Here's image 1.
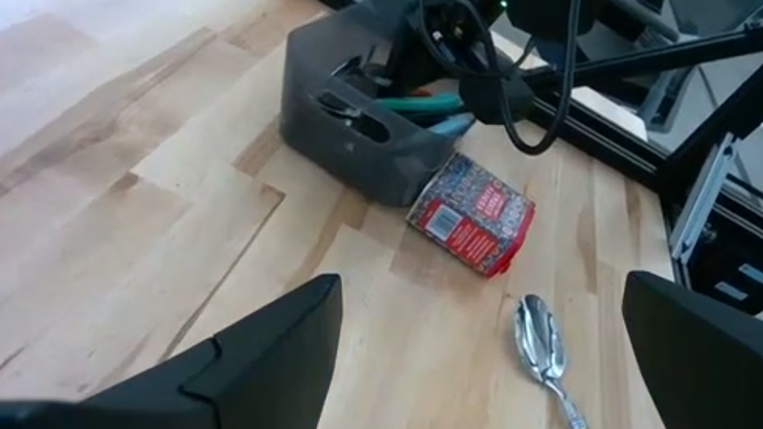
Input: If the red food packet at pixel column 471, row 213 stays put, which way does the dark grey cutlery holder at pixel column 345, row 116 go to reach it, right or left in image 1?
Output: right
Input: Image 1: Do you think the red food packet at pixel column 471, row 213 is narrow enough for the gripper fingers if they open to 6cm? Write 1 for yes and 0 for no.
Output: 0
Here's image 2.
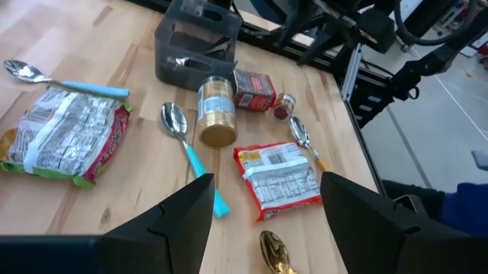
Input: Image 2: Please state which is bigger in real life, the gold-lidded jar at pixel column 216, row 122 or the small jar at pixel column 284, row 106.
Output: the gold-lidded jar
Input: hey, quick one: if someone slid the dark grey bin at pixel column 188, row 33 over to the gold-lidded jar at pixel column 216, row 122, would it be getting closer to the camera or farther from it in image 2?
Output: closer
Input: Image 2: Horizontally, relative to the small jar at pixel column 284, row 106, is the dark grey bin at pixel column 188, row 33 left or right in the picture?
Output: left
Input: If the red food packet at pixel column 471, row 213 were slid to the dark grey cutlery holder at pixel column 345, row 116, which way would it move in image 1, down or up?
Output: up
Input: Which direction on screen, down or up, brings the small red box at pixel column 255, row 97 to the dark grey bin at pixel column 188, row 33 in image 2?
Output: up
